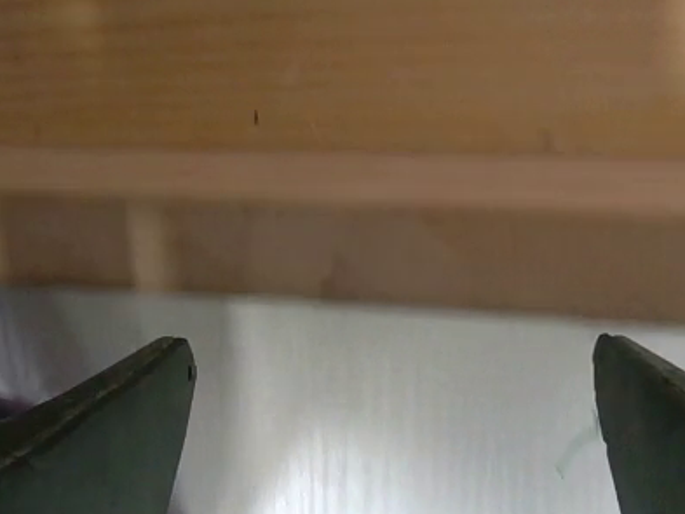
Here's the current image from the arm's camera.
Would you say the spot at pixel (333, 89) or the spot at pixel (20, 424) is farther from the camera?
The spot at pixel (333, 89).
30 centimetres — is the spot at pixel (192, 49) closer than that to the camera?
Yes.
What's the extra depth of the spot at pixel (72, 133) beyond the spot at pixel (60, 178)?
4.1 centimetres.
